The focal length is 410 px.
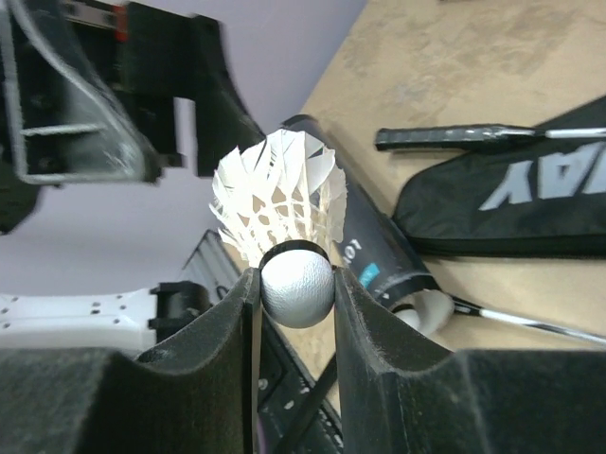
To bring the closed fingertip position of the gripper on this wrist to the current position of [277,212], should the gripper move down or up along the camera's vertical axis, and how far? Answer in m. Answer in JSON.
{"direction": "up", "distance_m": 0.023}

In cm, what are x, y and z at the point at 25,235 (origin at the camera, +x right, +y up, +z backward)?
(-45.5, -1.3, -66.8)

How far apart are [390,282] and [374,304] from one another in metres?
0.240

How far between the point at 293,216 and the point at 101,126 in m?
0.090

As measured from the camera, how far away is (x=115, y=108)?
0.561 ft

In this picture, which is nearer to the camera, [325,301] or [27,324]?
[325,301]

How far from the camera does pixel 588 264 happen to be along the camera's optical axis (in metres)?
0.318

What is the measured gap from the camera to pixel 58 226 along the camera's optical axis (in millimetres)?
687

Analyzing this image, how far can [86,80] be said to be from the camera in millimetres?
174

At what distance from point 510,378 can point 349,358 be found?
0.194 feet

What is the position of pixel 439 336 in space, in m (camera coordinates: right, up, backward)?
(0.129, -0.103, -0.385)

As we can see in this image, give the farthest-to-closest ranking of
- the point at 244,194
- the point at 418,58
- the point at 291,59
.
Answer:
the point at 291,59 → the point at 418,58 → the point at 244,194

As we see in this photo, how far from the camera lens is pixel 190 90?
10.26 inches

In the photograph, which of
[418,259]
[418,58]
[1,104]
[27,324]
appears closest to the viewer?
[1,104]

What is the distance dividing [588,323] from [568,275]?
0.040 meters

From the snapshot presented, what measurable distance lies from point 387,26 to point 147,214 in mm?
517

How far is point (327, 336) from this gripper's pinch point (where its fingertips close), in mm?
360

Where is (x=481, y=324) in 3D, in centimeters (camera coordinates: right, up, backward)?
(15.8, -8.7, -36.1)

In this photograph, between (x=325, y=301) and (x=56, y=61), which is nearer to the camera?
(x=325, y=301)

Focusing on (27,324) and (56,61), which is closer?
(56,61)

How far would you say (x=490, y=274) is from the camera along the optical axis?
0.372 m

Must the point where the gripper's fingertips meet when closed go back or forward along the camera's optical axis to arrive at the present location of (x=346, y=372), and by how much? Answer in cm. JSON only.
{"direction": "back", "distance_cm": 5.6}

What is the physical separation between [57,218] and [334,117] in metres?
0.486

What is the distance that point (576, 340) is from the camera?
304 mm

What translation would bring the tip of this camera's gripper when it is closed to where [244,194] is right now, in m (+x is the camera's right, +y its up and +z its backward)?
(-0.022, 0.031, -0.017)

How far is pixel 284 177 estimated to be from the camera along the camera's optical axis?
6.53 inches

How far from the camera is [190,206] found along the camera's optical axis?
78.1 centimetres
